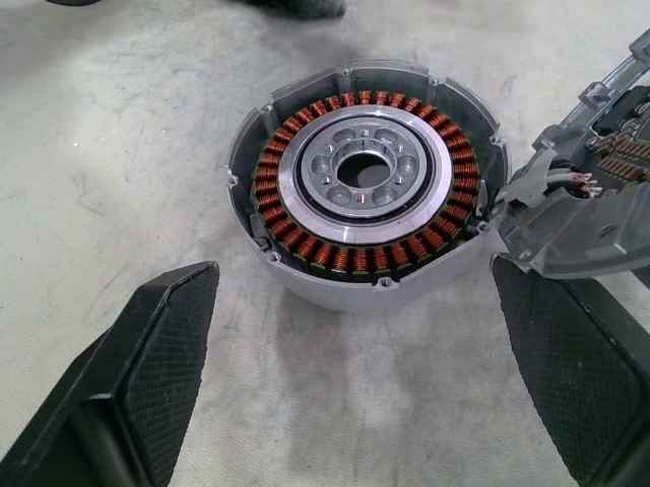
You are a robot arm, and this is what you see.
What depth would a depth sensor at the camera report for the spot at pixel (18, 281)?
1. 0.107 meters 2. 0.154 meters
2.
Which is the far one, the spot at pixel (147, 256) or the spot at pixel (326, 238)?
1. the spot at pixel (326, 238) 2. the spot at pixel (147, 256)
2.
Which is nearer to us in this shot, the spot at pixel (425, 107) or the spot at pixel (18, 180)?
1. the spot at pixel (425, 107) 2. the spot at pixel (18, 180)
1.
How far is the spot at pixel (208, 187) from where the picture was taken?
1. 0.167 meters 2. 0.358 meters
1.
Looking at this photo, what's the depth of the spot at pixel (179, 117)?
1. 0.108 meters 2. 0.188 meters 3. 0.327 meters 4. 0.570 meters
2.
